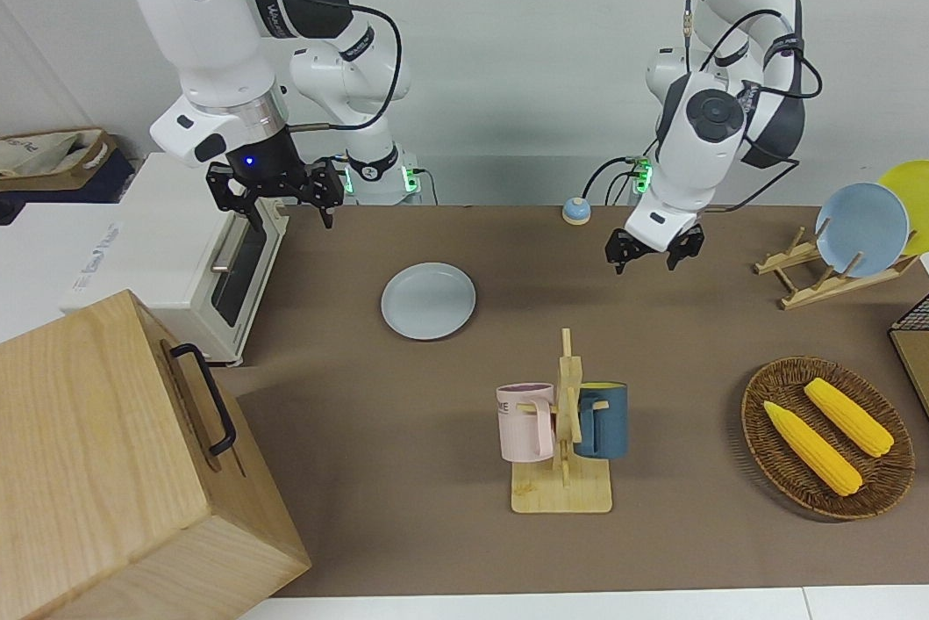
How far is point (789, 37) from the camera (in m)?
0.719
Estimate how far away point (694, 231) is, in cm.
84.5
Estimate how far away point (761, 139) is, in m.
0.690
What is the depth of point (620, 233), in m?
0.832
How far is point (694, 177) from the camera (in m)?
0.665
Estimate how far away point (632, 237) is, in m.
0.833
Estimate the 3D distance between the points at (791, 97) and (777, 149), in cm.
6.6
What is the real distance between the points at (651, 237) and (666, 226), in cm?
2.5
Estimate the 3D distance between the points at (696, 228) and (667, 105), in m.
0.221
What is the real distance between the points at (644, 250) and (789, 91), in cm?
28.9
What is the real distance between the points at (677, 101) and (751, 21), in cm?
20.2
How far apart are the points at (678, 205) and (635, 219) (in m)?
0.059
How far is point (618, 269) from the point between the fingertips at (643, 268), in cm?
5.3
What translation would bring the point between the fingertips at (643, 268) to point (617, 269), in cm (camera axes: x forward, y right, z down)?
-2.3, -4.9, 0.3
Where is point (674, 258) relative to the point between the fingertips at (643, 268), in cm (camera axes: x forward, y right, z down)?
-2.5, 4.7, -1.5
